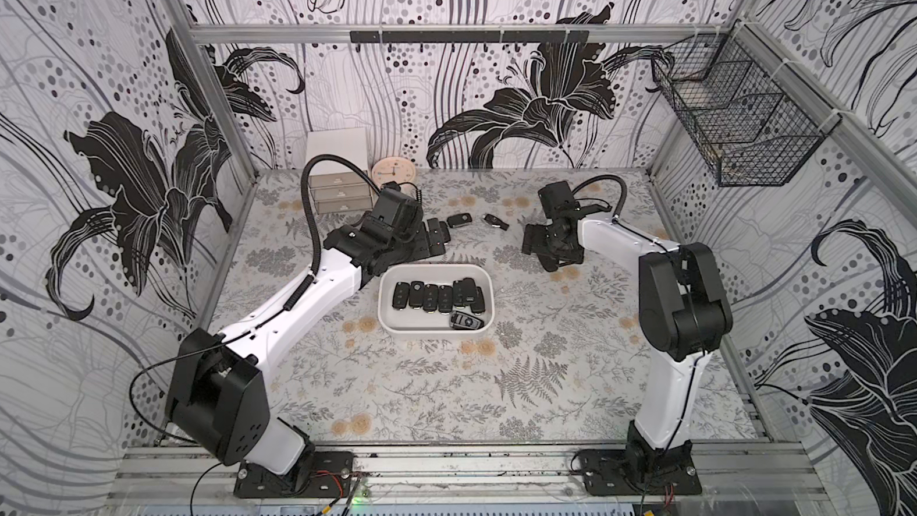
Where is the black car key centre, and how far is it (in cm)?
(445, 295), 96.0 cm
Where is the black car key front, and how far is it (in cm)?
(430, 292), 96.8 cm
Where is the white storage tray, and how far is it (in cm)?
(411, 320), 94.3 cm
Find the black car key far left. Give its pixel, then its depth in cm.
(477, 306), 95.3 cm
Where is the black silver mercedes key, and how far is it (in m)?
(492, 219), 1.107 m
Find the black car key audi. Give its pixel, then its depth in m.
(465, 289), 0.967 m
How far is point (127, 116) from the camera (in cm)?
76.9
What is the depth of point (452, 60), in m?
1.01
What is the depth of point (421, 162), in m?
1.25
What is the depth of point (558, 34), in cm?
92.7
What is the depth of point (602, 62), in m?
1.02
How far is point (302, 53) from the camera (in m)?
0.99
